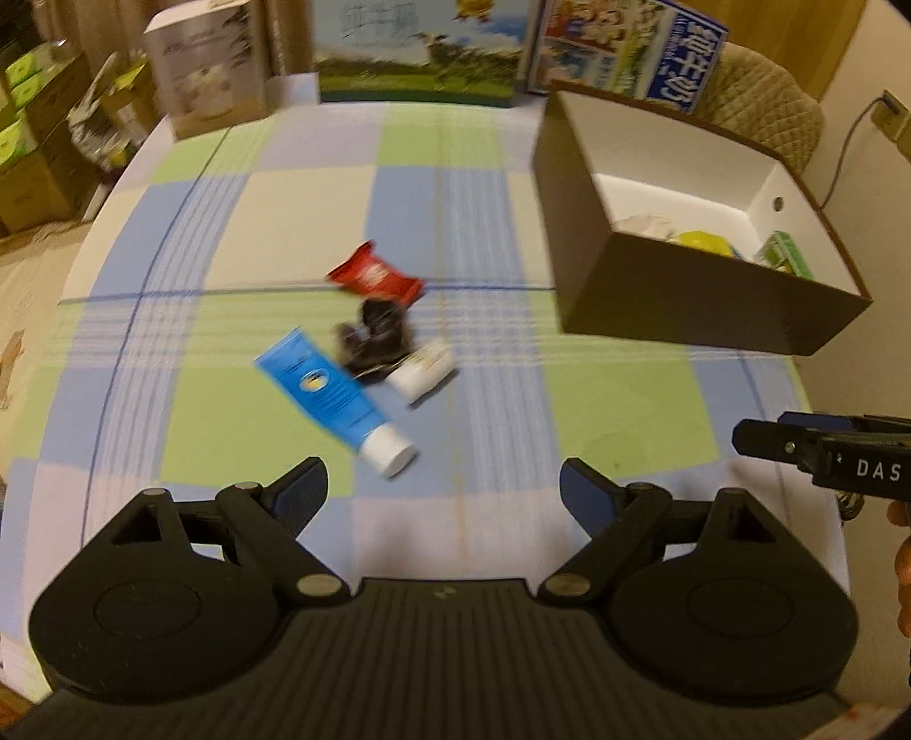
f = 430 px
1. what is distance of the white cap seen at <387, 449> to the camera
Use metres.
Roughly 0.256 metres
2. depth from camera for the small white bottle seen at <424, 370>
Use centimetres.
Roughly 29.0 centimetres
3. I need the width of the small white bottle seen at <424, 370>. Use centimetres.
Roughly 2.9 centimetres
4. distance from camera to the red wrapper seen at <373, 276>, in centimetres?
Roughly 33.0 centimetres
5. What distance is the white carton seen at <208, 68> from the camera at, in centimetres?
Roughly 36.7 centimetres
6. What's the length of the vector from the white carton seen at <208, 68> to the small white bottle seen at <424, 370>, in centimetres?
Roughly 46.8 centimetres
